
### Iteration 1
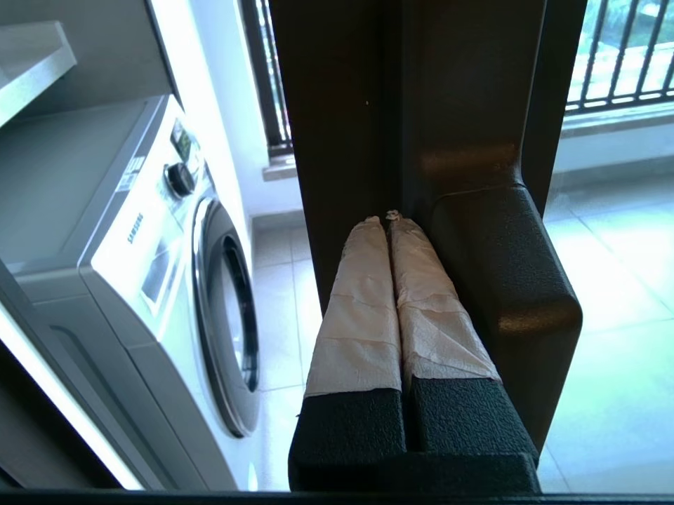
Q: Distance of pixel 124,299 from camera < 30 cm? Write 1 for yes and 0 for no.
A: 0
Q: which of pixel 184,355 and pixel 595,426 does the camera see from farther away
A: Pixel 595,426, I'd say.

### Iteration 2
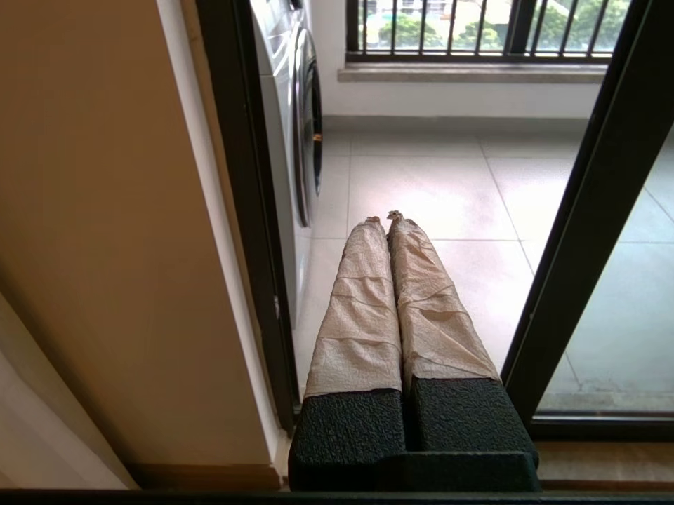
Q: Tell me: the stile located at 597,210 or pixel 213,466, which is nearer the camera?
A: Pretty sure it's the stile located at 597,210.
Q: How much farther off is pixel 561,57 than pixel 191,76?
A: Depth difference is 162.3 cm.
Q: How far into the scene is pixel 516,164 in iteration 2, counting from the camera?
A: Its depth is about 195.3 cm.
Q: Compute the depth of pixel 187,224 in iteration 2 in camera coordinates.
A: It's about 51.9 cm away.
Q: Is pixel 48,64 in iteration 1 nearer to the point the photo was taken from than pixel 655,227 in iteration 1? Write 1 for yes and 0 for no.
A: 1
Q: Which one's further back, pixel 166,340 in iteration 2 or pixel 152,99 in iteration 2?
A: Pixel 166,340 in iteration 2.
